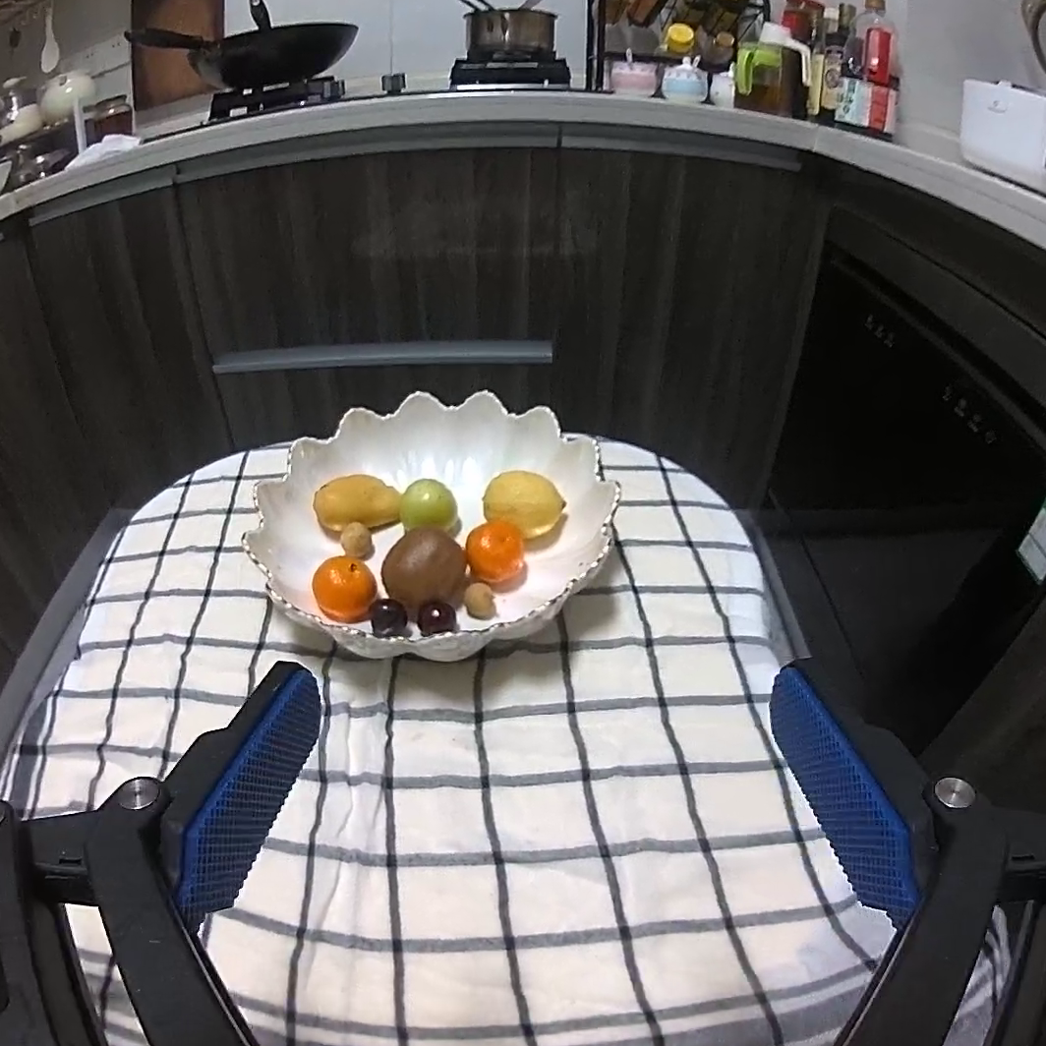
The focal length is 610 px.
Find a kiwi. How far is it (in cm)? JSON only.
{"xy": [423, 570], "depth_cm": 41.6}
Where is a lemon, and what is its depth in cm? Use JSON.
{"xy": [526, 498], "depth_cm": 47.0}
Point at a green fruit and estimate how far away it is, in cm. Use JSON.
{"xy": [428, 503], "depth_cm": 48.0}
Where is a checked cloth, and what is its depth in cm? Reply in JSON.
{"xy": [548, 863], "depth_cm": 29.7}
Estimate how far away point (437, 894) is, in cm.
27.9
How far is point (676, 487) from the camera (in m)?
0.574
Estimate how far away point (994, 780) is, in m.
0.427
